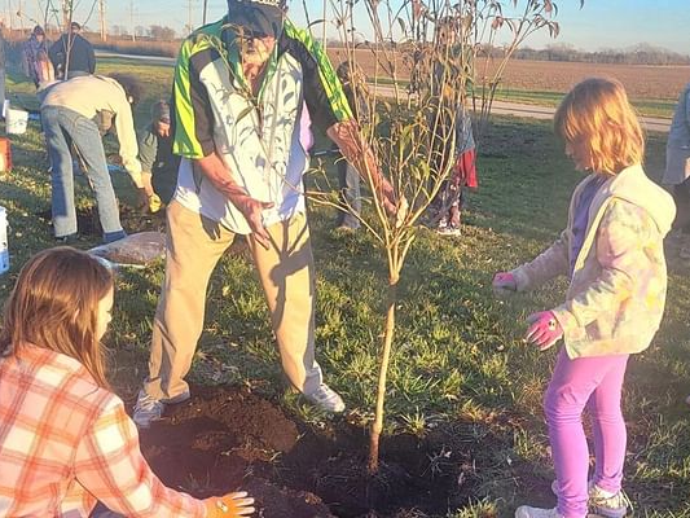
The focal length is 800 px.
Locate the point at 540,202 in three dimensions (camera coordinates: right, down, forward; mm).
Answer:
(2182, -629, 8864)

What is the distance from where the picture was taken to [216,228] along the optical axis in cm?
327

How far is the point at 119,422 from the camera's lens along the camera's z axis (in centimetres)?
206

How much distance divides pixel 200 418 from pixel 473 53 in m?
1.94

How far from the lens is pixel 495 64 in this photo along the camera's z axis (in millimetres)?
2773

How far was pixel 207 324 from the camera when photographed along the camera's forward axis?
15.5ft

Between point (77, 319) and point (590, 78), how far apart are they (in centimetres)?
173

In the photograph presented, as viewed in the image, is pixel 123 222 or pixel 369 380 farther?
pixel 123 222

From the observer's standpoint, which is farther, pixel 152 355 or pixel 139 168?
pixel 139 168

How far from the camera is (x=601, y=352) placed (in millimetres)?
2495

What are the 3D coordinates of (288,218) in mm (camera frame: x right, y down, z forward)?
(-234, -169, 3338)

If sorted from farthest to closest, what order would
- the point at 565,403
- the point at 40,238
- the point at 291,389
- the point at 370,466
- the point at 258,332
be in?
the point at 40,238
the point at 258,332
the point at 291,389
the point at 370,466
the point at 565,403

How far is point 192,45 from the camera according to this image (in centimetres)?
300

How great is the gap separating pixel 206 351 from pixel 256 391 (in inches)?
24.4

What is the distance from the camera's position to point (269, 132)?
3197 mm

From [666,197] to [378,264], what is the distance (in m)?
3.64

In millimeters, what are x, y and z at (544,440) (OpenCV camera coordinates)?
(852, 778, 3392)

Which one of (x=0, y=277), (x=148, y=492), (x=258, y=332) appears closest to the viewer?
(x=148, y=492)

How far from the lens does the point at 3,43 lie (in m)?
15.5

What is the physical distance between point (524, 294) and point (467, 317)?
704 millimetres

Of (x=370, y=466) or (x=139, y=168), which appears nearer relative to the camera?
(x=370, y=466)

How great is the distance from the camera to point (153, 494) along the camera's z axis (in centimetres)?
214

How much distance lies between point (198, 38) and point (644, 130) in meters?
1.62
